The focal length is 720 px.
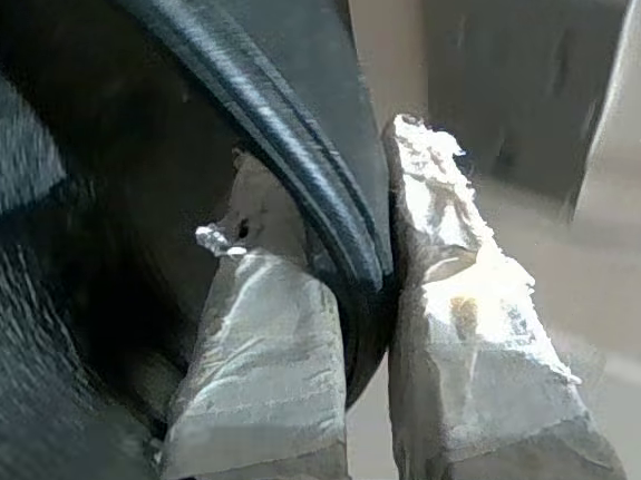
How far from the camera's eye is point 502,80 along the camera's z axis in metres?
0.37

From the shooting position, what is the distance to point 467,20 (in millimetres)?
347

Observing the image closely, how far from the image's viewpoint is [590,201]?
41.3cm

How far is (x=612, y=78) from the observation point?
34.3 centimetres

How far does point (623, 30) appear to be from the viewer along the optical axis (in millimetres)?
317

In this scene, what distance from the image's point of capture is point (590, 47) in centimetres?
33.2

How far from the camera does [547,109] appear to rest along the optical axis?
37.4cm

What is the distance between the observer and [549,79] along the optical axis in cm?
35.7
